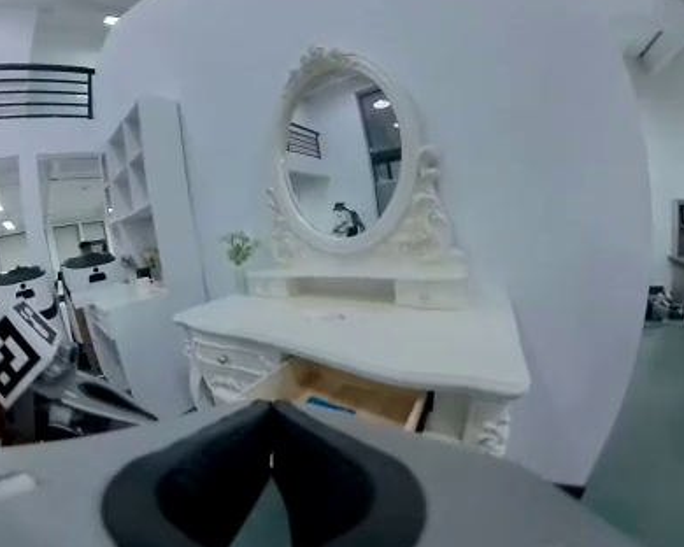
Q: how far the spot at pixel (144, 123) from the spot at pixel (311, 163)
In centimetres, please. Digits only.
A: 109.3
Q: Let me check the distance from the spot at pixel (97, 258) to the drawer at (355, 397). In centimetres, please. Digits only.
A: 276.0
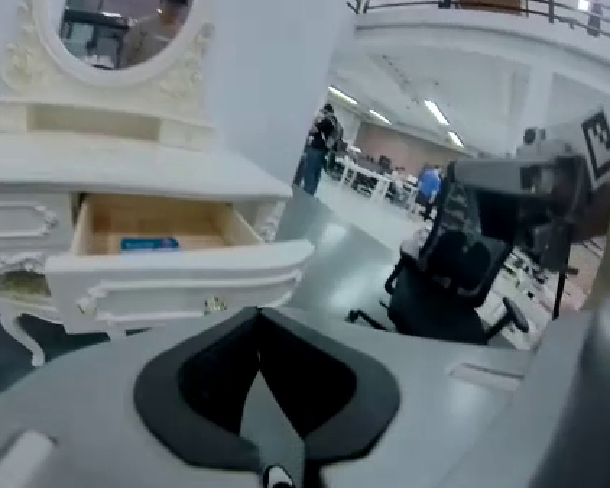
Q: how far the spot at pixel (310, 48) from the spot at pixel (135, 235)
In centimetres, please. Digits only.
A: 108.6
Q: Let me check the distance from the spot at pixel (175, 167) to the spot at pixel (236, 141). In centimetres, please. Digits only.
A: 48.8
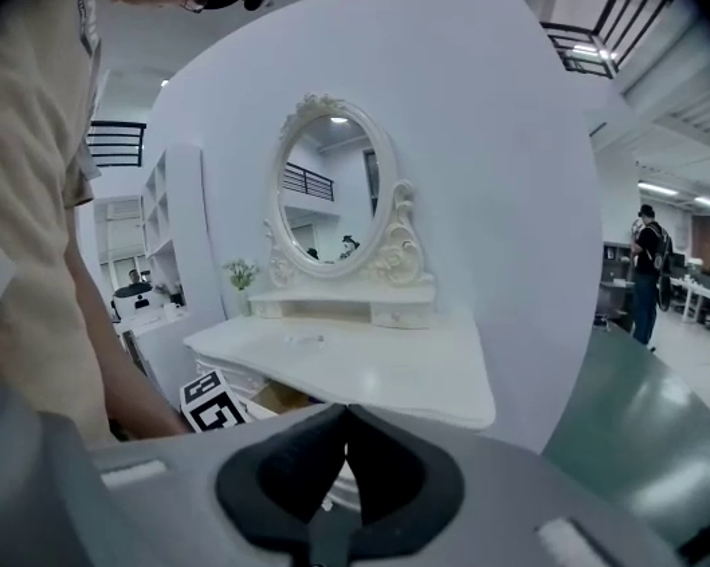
Q: how far the spot at pixel (432, 196) from the spot at pixel (216, 220)
In centimetres, please. Digits only.
A: 129.5
Q: Let me check the distance from the spot at pixel (312, 158) to the spot at pixel (305, 357). In centimetres, please. Digits only.
A: 77.0
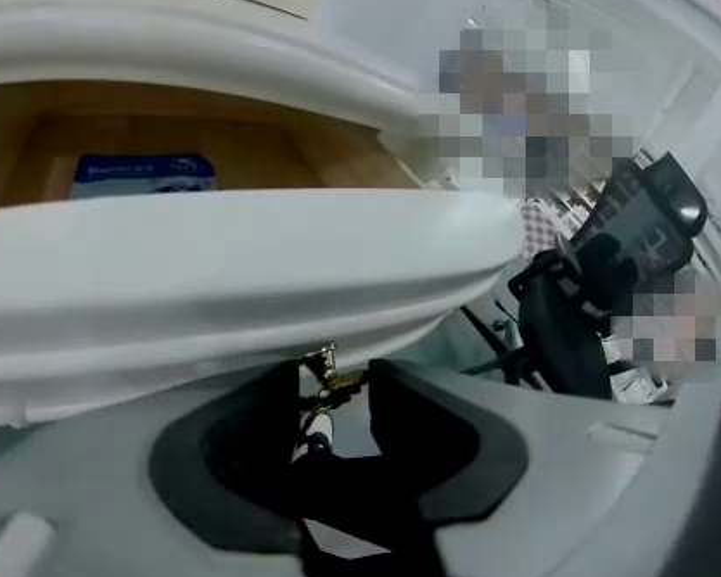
Q: how far the spot at pixel (208, 64) from the spot at pixel (282, 4)
In centimetres, please. Digits only.
A: 32.7
Q: Let me check the distance from the spot at pixel (540, 342) to the spot at pixel (545, 311). In centimetres, please. Digits only.
A: 11.4
